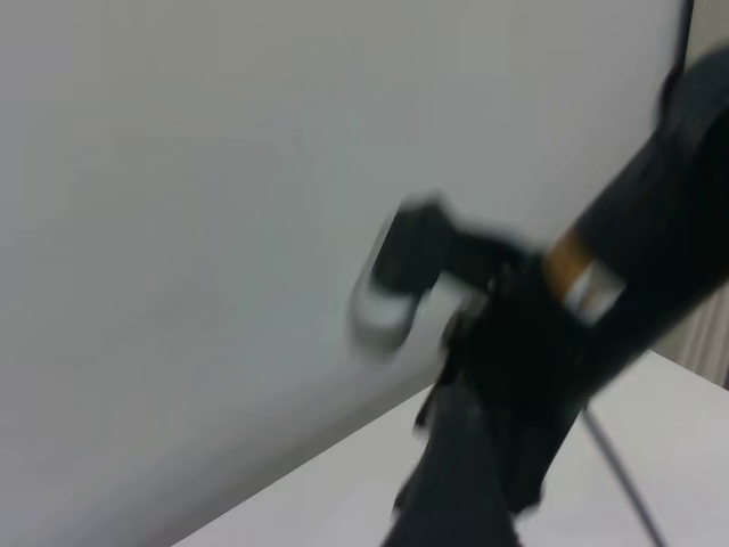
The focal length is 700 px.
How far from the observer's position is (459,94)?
767 mm

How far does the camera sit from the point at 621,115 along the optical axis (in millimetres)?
1045

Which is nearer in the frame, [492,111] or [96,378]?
[96,378]

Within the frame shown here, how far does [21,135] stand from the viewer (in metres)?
0.477

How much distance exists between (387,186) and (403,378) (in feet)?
0.974

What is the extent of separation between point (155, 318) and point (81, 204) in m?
0.129

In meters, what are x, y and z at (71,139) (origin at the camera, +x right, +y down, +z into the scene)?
(-0.214, -0.101, 0.501)

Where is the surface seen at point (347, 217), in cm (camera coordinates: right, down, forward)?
(-2.5, -6.8, 72.6)

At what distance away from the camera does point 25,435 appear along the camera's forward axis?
1.892 ft

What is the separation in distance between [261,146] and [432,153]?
0.232m

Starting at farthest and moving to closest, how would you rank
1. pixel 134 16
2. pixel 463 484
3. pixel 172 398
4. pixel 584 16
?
pixel 584 16
pixel 172 398
pixel 134 16
pixel 463 484

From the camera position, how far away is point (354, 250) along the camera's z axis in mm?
754

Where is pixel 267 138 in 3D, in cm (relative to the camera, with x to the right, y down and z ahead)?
(-9.2, -12.6, 61.4)

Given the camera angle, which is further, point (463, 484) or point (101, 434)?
point (101, 434)

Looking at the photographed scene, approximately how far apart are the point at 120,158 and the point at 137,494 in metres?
0.342

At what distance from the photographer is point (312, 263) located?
71.9cm

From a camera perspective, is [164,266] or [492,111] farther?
[492,111]

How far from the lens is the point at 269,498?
0.735 meters

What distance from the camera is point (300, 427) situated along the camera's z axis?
0.821 m

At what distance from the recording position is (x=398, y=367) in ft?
2.980

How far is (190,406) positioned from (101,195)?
24.6cm

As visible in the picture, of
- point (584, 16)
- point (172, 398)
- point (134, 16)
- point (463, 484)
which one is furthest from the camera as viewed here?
point (584, 16)

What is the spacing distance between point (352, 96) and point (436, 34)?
119mm
